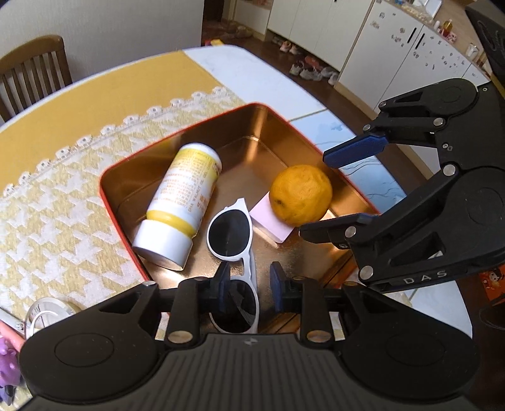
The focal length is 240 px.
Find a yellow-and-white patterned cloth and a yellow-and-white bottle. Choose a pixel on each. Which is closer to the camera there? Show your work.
Yellow-and-white patterned cloth: pixel (63, 202), depth ≈ 20.0 cm
Yellow-and-white bottle: pixel (181, 202), depth ≈ 17.1 cm
Compare the depths: 17.1 < 20.0
Closer: yellow-and-white bottle
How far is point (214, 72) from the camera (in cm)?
34.9
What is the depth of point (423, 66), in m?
1.03
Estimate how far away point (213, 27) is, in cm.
201.3
